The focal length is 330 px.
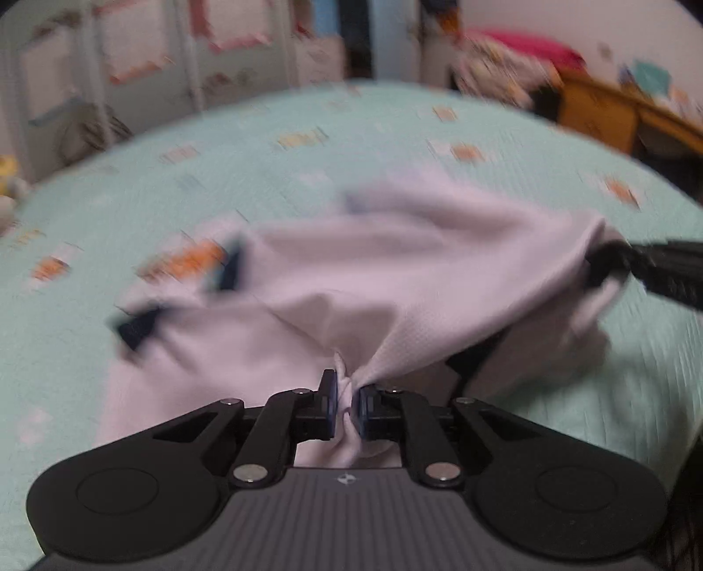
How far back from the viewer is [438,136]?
2.041ft

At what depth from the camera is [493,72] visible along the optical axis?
1.28m

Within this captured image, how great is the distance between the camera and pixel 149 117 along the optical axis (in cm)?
164.8

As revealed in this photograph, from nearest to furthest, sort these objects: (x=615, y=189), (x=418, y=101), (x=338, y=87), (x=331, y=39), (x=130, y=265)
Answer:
(x=130, y=265) → (x=615, y=189) → (x=418, y=101) → (x=338, y=87) → (x=331, y=39)

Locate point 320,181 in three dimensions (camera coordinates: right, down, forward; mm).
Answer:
(-37, -173, 460)

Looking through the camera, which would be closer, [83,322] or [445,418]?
[445,418]

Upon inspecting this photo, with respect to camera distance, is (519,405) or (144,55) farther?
(144,55)

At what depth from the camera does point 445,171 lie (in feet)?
1.54

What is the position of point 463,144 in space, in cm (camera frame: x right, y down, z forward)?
(23.7, -31.2, 57.9)

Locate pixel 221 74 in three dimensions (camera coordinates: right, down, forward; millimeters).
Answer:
(-838, -1518, 1706)

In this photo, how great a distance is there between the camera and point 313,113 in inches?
34.07

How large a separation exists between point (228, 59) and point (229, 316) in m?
2.31

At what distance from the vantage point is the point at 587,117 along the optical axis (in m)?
1.05

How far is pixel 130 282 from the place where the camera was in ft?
1.04

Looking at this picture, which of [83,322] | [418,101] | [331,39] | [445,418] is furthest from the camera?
[331,39]

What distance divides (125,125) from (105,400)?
7.417 ft

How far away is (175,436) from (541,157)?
71.6 centimetres

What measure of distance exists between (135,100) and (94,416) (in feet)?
7.45

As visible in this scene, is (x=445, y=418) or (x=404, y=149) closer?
(x=445, y=418)

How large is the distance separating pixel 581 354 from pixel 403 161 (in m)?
0.42

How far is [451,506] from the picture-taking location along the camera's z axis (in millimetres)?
49

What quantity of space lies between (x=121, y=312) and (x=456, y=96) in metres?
1.27

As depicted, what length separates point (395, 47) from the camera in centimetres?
232.5
